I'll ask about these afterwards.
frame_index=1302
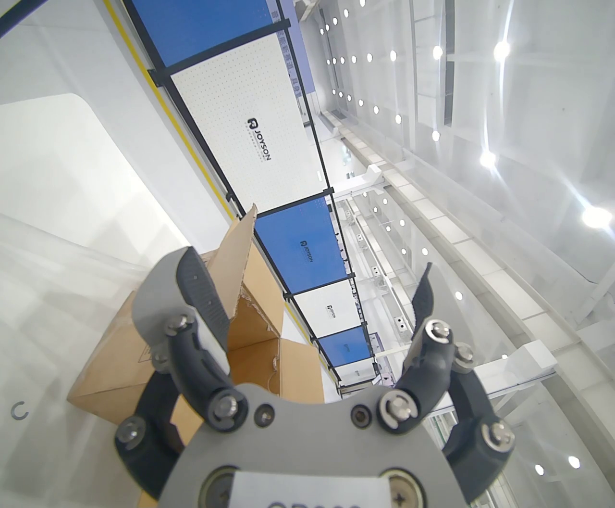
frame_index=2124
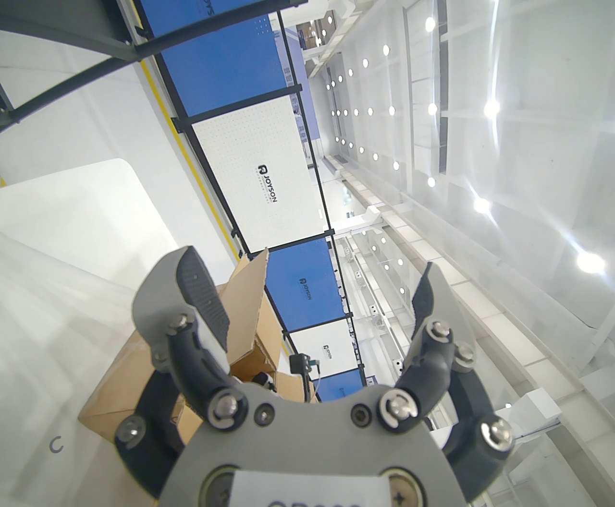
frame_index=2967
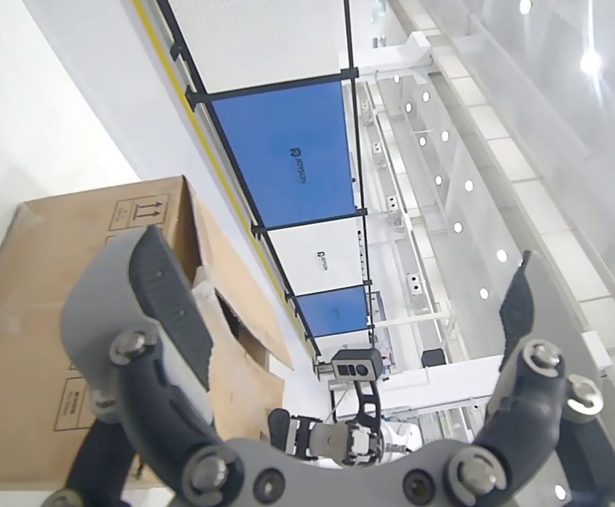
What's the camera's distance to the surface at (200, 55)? It's roughly 2.24 metres from the lens.
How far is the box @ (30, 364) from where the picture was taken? About 0.26 metres.
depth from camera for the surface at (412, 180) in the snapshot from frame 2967 I'd say 8.56 metres.
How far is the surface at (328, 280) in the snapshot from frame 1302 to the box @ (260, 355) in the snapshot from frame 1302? Estimated: 3.03 metres.
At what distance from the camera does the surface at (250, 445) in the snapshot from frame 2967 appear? 0.07 metres or so.
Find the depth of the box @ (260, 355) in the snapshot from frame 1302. Its depth is about 0.56 metres.
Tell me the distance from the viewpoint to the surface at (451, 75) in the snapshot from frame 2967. It's about 8.01 metres away.
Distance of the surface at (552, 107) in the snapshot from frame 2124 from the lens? Approximately 5.01 metres.
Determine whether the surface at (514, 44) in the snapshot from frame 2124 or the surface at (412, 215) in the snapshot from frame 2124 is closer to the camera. The surface at (514, 44) in the snapshot from frame 2124 sits closer.
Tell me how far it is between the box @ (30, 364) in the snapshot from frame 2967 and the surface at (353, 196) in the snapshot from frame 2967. About 3.20 metres, straight-line.
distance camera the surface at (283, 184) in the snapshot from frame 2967 The depth is 3.20 metres.
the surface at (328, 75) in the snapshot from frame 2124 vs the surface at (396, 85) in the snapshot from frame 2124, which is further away The surface at (328, 75) in the snapshot from frame 2124 is deeper.
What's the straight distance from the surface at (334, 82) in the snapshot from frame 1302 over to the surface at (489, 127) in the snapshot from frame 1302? approx 8.18 metres
